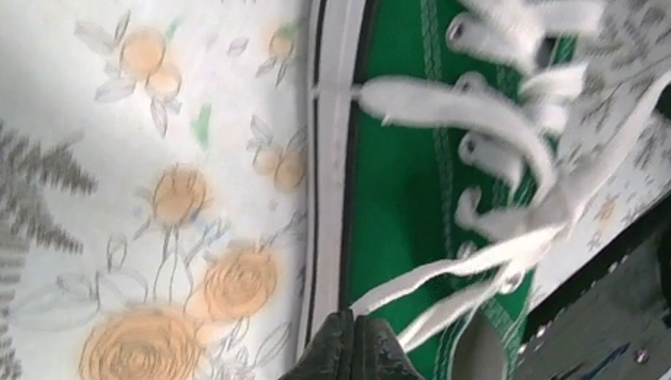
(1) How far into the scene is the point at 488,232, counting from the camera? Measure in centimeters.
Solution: about 18.8 cm
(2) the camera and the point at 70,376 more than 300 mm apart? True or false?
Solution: false
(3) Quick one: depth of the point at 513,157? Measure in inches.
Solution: about 7.4 in
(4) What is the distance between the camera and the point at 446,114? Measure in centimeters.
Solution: about 19.0 cm
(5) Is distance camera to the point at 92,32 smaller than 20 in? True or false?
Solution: true
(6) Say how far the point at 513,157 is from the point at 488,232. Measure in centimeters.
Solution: about 2.4 cm
